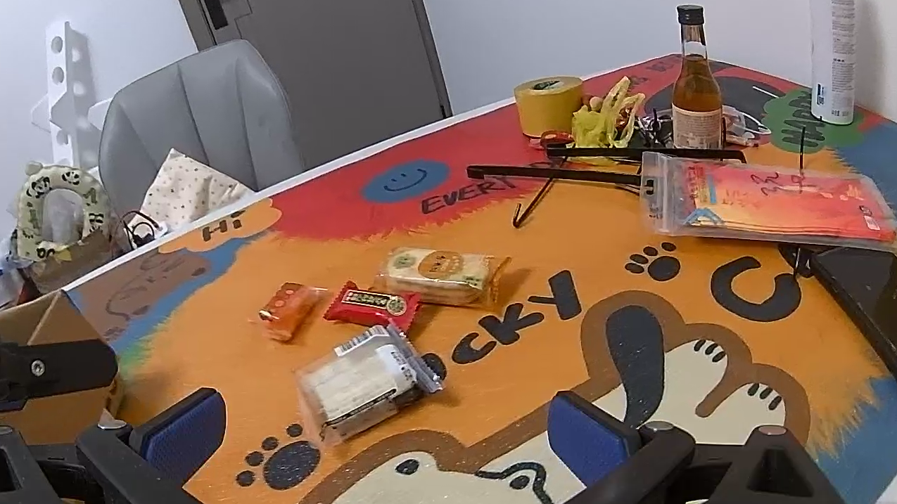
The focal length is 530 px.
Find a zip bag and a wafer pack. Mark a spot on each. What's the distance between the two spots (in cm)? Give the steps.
Zip bag: pixel (767, 202), depth ≈ 31.9 cm
Wafer pack: pixel (364, 383), depth ≈ 29.5 cm
Difference across the image ≈ 32.5 cm
Depth difference = 31.9 − 29.5 = 2.4 cm
Distance = √(difference across the image² + depth difference²) = √(32.5² + 2.4²) = 32.6 cm
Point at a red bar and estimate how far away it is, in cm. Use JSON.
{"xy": [373, 303], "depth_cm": 36.9}
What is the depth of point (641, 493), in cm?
6.7
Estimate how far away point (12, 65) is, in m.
1.558
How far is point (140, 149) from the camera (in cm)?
110.3
